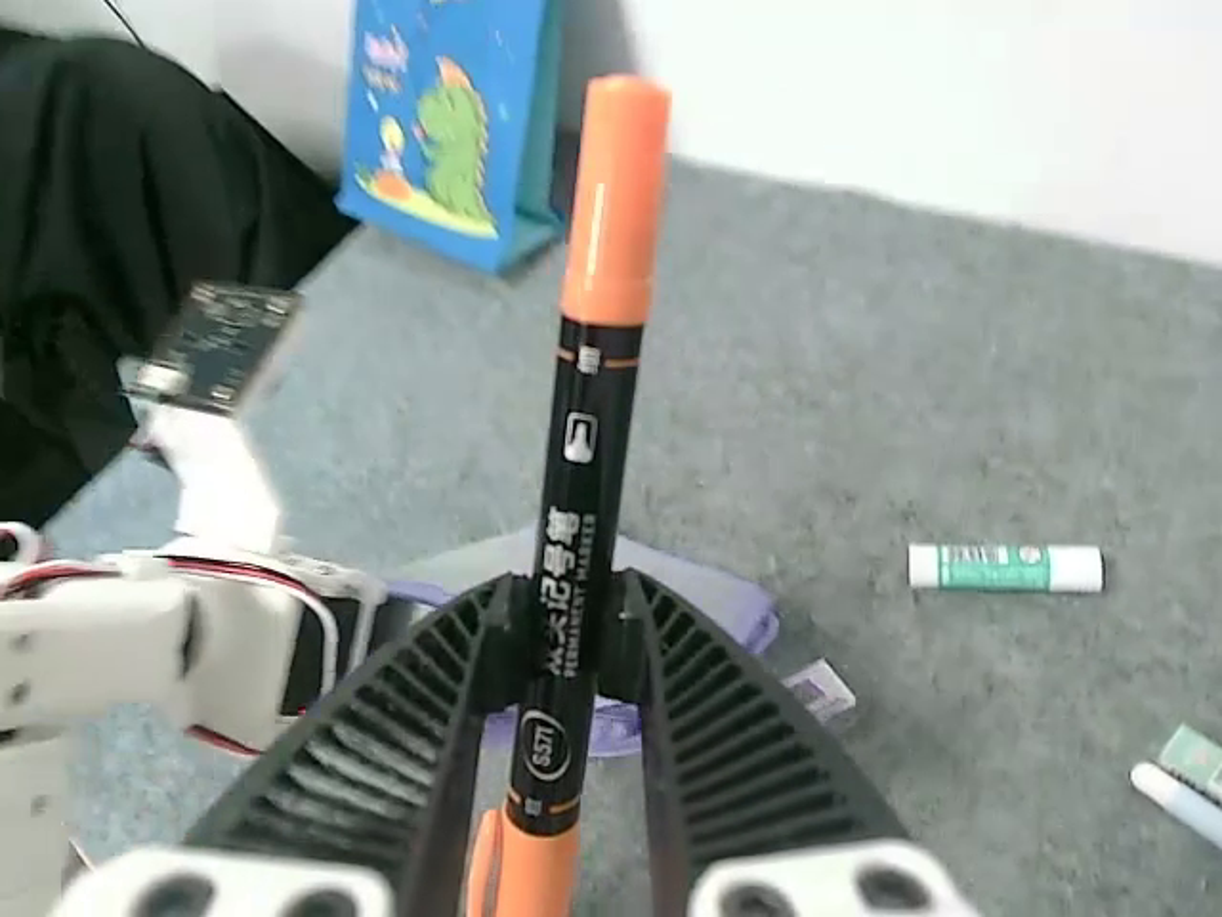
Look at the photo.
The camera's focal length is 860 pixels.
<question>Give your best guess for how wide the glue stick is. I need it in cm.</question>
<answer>2.3 cm.</answer>
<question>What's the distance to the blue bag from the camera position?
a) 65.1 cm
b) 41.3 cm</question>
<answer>a</answer>
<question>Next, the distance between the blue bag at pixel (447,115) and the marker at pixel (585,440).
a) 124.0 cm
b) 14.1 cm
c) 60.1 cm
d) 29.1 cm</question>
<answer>c</answer>
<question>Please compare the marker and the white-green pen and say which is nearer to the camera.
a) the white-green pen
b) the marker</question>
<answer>b</answer>
